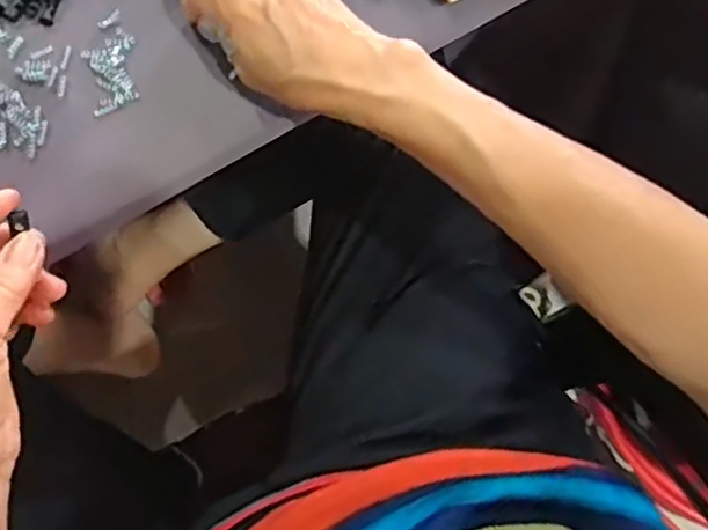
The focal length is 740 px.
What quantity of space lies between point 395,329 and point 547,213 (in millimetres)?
163

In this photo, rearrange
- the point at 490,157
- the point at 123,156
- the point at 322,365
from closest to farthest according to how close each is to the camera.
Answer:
the point at 490,157, the point at 123,156, the point at 322,365

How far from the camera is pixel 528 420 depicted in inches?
18.30

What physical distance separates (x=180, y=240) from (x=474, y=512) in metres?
0.443

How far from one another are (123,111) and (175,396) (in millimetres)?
555

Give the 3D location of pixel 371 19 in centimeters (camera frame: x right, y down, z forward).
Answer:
(1.0, -15.1, 43.5)

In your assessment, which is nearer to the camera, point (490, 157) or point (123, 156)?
point (490, 157)

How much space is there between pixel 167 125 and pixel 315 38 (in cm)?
10.2

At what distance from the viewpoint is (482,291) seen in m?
0.507

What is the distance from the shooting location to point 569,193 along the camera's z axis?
0.340 m

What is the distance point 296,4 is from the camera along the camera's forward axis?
0.352 meters

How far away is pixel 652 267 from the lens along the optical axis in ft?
1.103

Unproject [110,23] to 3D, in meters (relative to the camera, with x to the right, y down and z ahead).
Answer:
(-0.143, -0.142, 0.407)

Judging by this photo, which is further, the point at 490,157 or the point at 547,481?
the point at 547,481

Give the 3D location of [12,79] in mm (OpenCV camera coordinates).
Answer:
(-192, -104, 388)

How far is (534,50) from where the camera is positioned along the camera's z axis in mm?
638

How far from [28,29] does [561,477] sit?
1.221ft

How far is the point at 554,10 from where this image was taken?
59.4 centimetres

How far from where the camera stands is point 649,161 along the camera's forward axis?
618 mm

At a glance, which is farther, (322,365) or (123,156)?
(322,365)

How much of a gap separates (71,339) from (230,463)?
29.2 cm

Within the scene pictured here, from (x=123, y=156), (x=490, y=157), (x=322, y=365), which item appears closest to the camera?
(x=490, y=157)

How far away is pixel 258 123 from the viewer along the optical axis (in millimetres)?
403
